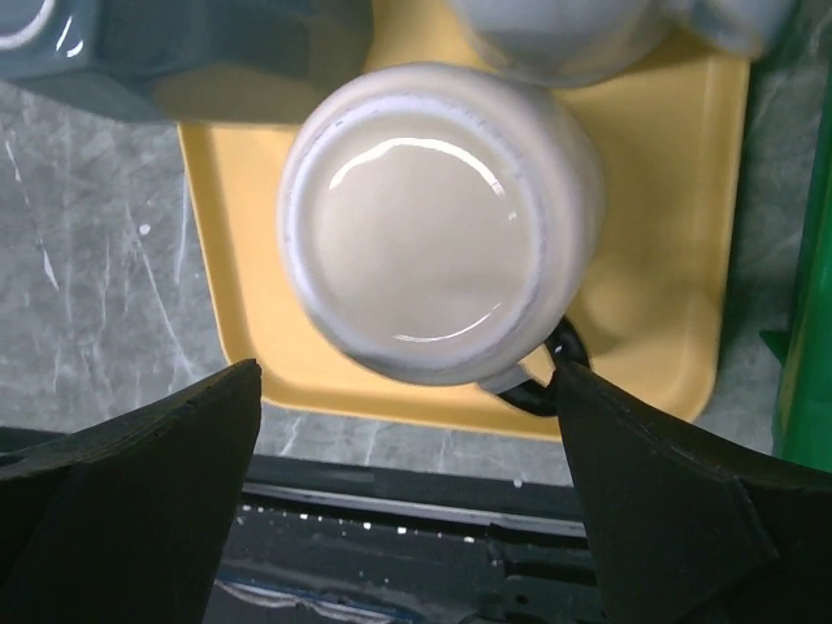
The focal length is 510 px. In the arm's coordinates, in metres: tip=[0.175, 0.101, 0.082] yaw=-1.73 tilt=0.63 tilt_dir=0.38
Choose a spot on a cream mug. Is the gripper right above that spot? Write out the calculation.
Cream mug: pixel (440, 194)
Where the gripper would land: (407, 372)
Offset right in the image ≈ 0.013 m
Offset up in the image ≈ 0.053 m
Image right, in the arm's axes = (cos(yaw), sin(yaw)) = (cos(-1.73), sin(-1.73)) = (-0.159, -0.987)
Image up, in the arm's axes = (-sin(yaw), cos(yaw)) = (0.987, -0.159)
Move = offset right × image right + offset up × image up = 0.013 × (-0.159, -0.987) + 0.053 × (0.987, -0.159) = (0.050, -0.021) m
New position = tip + move = (0.175, 0.101) + (0.050, -0.021) = (0.225, 0.080) m
Length of the move = √(0.050² + (-0.021)²) = 0.054 m
Lined up (within 0.02 m)? 0.054 ≥ 0.02, so no
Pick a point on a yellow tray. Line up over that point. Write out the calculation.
Yellow tray: pixel (663, 122)
Where the gripper would land: (407, 372)
Offset right in the image ≈ 0.063 m
Offset up in the image ≈ 0.069 m
Image right, in the arm's axes = (cos(yaw), sin(yaw)) = (cos(-1.73), sin(-1.73)) = (-0.159, -0.987)
Image up, in the arm's axes = (-sin(yaw), cos(yaw)) = (0.987, -0.159)
Move = offset right × image right + offset up × image up = 0.063 × (-0.159, -0.987) + 0.069 × (0.987, -0.159) = (0.058, -0.073) m
New position = tip + move = (0.175, 0.101) + (0.058, -0.073) = (0.233, 0.028) m
Length of the move = √(0.058² + (-0.073)²) = 0.093 m
Already lined up (within 0.02 m)? 0.093 ≥ 0.02, so no
